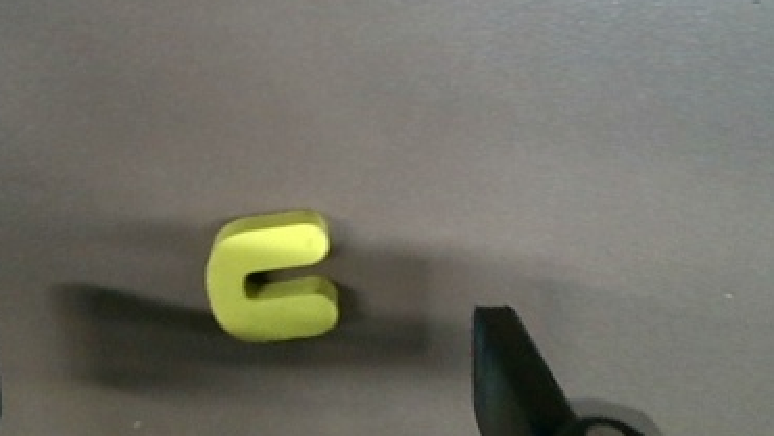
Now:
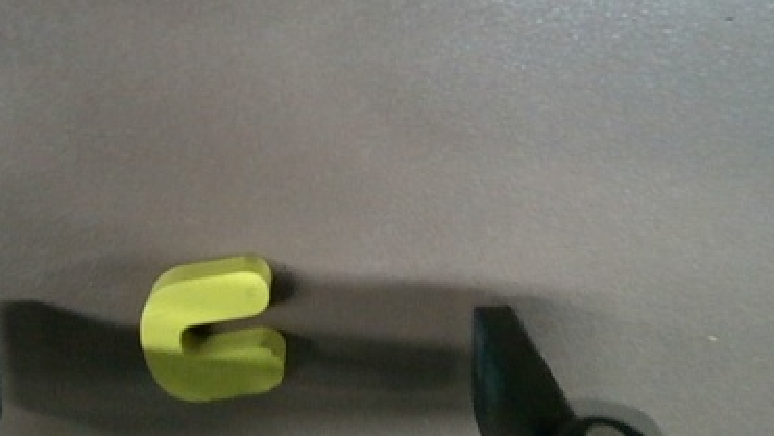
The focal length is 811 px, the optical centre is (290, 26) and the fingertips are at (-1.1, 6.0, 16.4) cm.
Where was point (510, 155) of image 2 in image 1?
[548, 125]
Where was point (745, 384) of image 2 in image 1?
[747, 364]
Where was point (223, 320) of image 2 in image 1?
[283, 267]
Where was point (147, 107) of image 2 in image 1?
[212, 72]
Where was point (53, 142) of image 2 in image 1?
[125, 102]
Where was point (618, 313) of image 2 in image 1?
[630, 289]
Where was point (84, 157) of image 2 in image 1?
[154, 116]
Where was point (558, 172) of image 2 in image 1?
[588, 144]
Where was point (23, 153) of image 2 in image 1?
[98, 111]
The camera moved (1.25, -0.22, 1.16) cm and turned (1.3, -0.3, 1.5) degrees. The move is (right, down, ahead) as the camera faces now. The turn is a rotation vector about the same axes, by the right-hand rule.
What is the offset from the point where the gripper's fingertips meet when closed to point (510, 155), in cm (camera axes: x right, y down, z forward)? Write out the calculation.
In image 1: (548, 125)
Lens distortion: small
With the camera's turn undone = (548, 125) rotated by (-1.3, 0.3, -1.5) degrees = (556, 137)
Shift in x = 556 - 510 = 46 px
Pixels from centre = 556 - 290 = 266 px
Depth = (focal length * move right - pixels from centre * move ahead) / shift = (811 * 1.25 - 266 * 1.16) / 46 = (1013.75 - 308.56) / 46 = 705.19 / 46 = 15.3 cm
Right of the camera = (x - centre x) * depth / focal length = (510 - 290) * 15.3 / 811 = 4.2 cm
Down from the camera = (y - centre y) * depth / focal length = (155 - 26) * 15.3 / 811 = 2.4 cm
Offset = (right, down, depth) - fingertips = (4.2, 2.4, 15.3) - (-1.1, 6.0, 16.4) = (5.3, -3.6, -1.1) cm
Between the fingers? no
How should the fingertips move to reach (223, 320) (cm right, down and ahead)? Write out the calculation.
In image 1: (283, 267)
Lens distortion: small
With the camera's turn undone = (283, 267) rotated by (-1.3, 0.3, -1.5) degrees = (294, 287)
Shift in x = 294 - 223 = 71 px
Pixels from centre = 294 - 290 = 4 px
Depth = (focal length * move right - pixels from centre * move ahead) / shift = (811 * 1.25 - 4 * 1.16) / 71 = (1013.75 - 4.64) / 71 = 1009.11 / 71 = 14.2 cm
Right of the camera = (x - centre x) * depth / focal length = (223 - 290) * 14.2 / 811 = -1.2 cm
Down from the camera = (y - centre y) * depth / focal length = (320 - 26) * 14.2 / 811 = 5.1 cm
Offset = (right, down, depth) - fingertips = (-1.2, 5.1, 14.2) - (-1.1, 6.0, 16.4) = (-0.1, -0.9, -2.2) cm
Between the fingers? maybe
